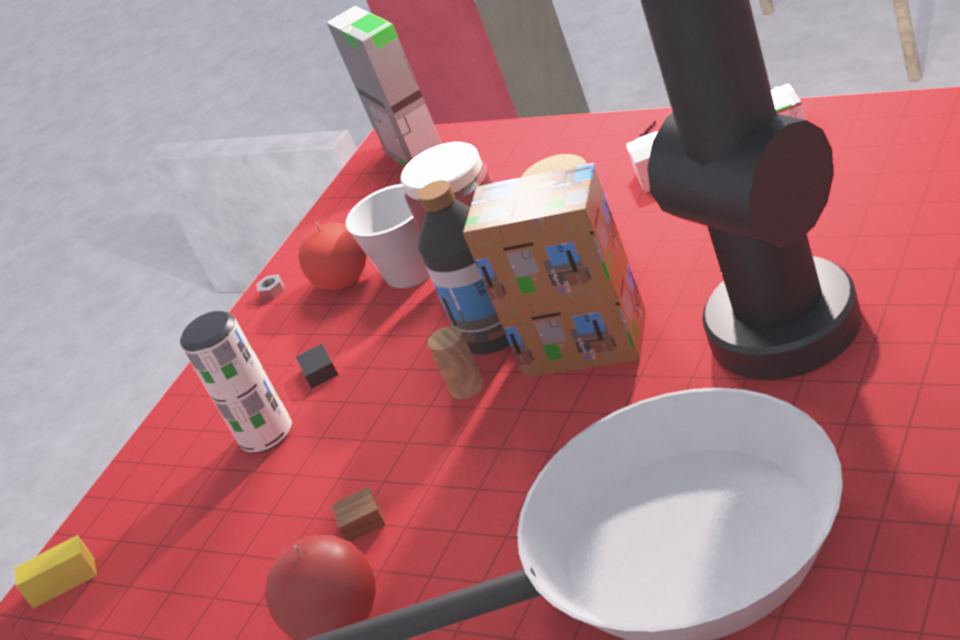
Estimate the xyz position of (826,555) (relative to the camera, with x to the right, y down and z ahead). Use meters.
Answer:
(0.244, 0.166, 1.042)

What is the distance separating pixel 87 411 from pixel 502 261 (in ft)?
6.703

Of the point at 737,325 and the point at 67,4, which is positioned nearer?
the point at 737,325

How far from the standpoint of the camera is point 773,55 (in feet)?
10.762

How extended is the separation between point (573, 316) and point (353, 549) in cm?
28.6

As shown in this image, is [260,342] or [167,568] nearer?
[167,568]

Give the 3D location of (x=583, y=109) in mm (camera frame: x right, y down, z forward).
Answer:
(228, -464, 3258)

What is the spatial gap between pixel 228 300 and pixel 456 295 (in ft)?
6.538

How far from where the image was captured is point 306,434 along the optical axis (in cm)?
136.4

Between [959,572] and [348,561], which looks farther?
[348,561]

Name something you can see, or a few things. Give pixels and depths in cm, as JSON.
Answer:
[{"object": "bottle", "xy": [457, 270], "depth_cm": 131.0}, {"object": "box", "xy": [384, 84], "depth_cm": 160.8}]

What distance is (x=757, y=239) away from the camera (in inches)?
44.11

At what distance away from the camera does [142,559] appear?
130.2 centimetres

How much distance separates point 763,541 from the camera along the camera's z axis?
42.00 inches

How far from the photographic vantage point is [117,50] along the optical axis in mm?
4730

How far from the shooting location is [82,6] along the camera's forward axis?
204.71 inches

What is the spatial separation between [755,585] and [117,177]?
319.8cm

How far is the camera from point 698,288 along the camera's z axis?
133.6 cm
